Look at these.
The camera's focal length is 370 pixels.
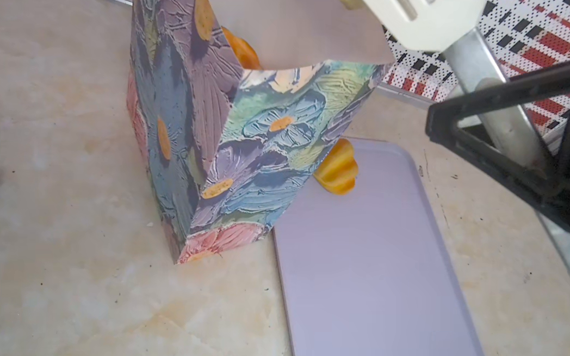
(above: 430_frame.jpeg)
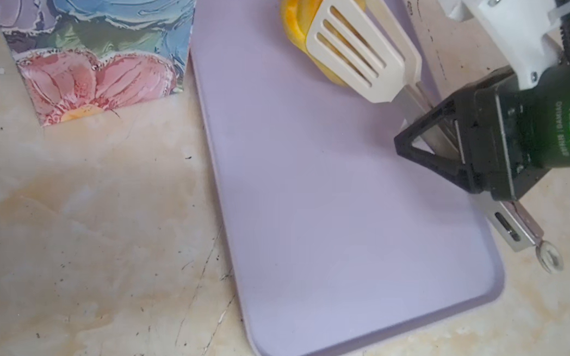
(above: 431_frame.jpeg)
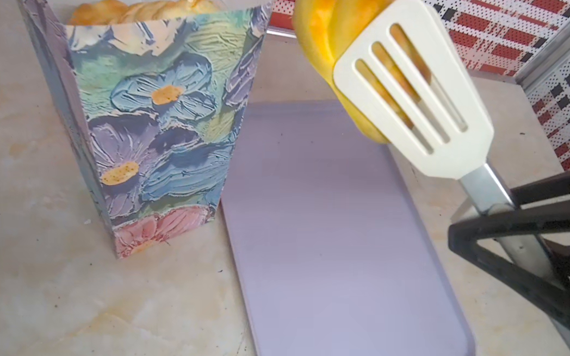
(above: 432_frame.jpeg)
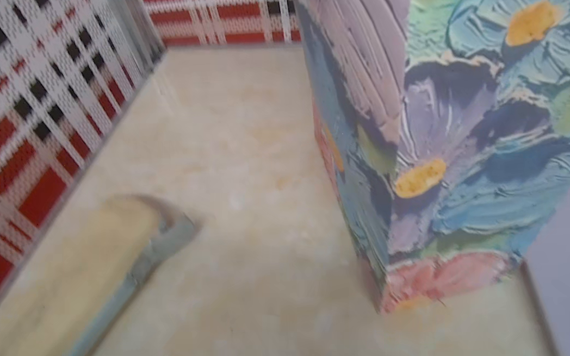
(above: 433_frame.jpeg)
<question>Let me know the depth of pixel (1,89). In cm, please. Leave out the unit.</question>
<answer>41.6</answer>
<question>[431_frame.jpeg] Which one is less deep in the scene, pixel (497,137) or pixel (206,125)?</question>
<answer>pixel (497,137)</answer>
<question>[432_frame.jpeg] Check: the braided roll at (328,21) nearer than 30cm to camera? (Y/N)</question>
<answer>Y</answer>
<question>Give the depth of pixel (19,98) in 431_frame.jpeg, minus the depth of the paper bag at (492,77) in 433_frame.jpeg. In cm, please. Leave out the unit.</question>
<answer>13.5</answer>
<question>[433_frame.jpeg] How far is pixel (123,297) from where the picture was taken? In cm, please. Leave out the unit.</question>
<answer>31.2</answer>
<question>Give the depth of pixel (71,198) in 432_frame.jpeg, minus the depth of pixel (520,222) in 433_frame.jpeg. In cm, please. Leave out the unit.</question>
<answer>16.5</answer>
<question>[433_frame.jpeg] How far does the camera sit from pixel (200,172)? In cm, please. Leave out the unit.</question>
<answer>41.9</answer>
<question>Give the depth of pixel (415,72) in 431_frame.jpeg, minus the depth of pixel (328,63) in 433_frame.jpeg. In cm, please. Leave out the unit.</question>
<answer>9.4</answer>
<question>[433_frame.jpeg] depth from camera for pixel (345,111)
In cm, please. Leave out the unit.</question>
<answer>21.4</answer>
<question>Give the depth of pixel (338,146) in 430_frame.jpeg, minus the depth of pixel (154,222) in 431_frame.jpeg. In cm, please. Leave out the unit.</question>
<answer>22.4</answer>
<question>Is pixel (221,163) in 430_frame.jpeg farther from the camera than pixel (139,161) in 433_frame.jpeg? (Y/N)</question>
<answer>N</answer>
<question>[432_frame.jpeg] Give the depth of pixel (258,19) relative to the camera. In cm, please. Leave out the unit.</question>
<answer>21.7</answer>
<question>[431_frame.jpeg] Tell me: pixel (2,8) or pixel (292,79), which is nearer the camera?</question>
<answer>pixel (2,8)</answer>
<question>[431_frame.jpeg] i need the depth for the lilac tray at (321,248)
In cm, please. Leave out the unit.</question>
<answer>31.1</answer>
